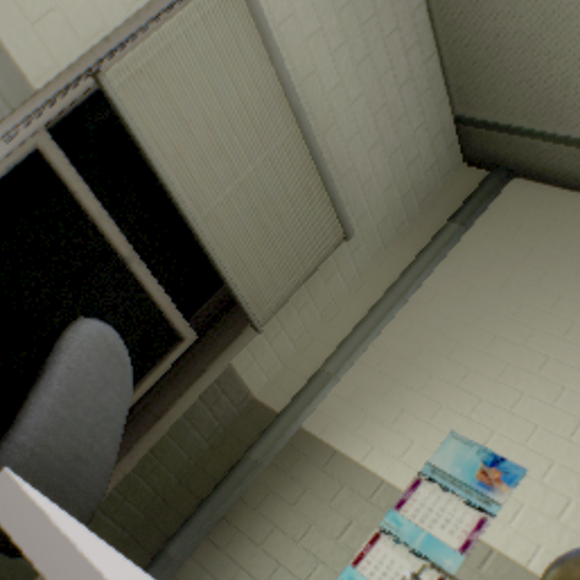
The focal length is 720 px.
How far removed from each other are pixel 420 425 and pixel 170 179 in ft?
4.48

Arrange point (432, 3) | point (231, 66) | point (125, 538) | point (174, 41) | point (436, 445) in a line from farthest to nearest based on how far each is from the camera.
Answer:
point (432, 3)
point (125, 538)
point (436, 445)
point (231, 66)
point (174, 41)

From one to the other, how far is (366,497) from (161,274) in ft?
3.97

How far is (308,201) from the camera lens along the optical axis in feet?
10.1

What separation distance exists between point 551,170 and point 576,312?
815mm

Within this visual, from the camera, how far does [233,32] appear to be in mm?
2564

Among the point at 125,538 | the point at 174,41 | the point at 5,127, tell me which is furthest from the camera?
the point at 125,538

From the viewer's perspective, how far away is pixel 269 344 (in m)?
3.27

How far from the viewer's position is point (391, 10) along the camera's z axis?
3.14m

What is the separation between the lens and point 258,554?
2758 mm

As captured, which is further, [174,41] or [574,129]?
[574,129]

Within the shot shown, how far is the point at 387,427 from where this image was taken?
9.62ft

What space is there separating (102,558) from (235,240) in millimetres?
2150

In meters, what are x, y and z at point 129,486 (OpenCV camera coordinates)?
(-0.66, 0.82, 2.96)

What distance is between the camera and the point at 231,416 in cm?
325

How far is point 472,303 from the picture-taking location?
321 centimetres

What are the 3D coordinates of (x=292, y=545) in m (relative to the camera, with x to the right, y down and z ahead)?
(0.01, 0.99, 2.73)

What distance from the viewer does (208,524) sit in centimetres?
288

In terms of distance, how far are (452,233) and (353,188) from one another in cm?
55

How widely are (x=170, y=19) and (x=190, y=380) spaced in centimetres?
139

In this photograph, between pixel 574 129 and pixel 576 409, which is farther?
pixel 574 129

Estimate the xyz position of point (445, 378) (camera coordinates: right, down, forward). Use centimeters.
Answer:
(66, 38, 299)

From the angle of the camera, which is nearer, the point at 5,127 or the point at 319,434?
the point at 5,127
